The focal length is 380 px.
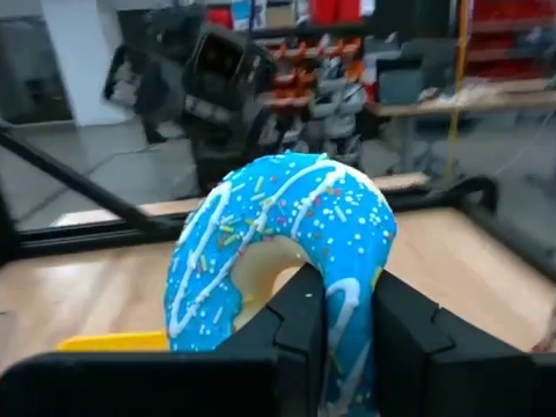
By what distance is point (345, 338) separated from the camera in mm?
79

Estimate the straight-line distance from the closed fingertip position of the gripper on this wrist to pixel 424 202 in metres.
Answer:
0.544

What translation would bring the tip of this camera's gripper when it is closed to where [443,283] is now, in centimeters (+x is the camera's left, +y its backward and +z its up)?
(-17.5, -31.4, -6.8)

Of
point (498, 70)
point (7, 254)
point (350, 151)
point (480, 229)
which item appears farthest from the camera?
point (498, 70)

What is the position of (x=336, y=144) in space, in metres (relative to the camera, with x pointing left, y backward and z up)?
(-0.335, -2.111, 0.365)

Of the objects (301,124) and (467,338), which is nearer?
(467,338)

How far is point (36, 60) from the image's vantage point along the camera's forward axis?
439.2cm

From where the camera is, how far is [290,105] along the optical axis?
2045 millimetres

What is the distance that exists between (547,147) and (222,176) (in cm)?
356.6

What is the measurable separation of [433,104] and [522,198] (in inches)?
38.32

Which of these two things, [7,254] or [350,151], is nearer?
[7,254]

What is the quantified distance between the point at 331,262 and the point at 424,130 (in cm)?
279.9

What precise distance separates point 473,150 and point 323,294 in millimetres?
3695

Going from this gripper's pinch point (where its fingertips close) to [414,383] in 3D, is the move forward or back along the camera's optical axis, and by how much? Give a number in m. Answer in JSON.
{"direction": "back", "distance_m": 0.046}

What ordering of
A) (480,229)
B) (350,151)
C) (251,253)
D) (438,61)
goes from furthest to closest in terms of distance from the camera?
(438,61) → (350,151) → (480,229) → (251,253)

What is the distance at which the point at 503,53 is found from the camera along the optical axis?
3455mm

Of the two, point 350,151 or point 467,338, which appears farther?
point 350,151

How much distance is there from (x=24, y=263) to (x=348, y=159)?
1771 mm

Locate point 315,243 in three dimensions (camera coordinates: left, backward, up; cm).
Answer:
(-0.9, -9.1, -0.9)

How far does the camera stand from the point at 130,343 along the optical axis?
314 millimetres

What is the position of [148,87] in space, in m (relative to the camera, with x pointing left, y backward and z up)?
(0.119, -0.352, 0.112)

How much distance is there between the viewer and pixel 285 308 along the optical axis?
0.074 meters

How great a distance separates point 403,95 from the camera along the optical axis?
1940 mm

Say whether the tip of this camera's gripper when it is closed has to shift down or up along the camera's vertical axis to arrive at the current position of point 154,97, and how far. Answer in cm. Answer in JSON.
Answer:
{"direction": "up", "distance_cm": 12.2}

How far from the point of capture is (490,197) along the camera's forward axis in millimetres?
599

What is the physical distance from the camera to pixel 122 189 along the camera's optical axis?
3033mm

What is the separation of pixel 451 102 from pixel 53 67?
14.554 ft
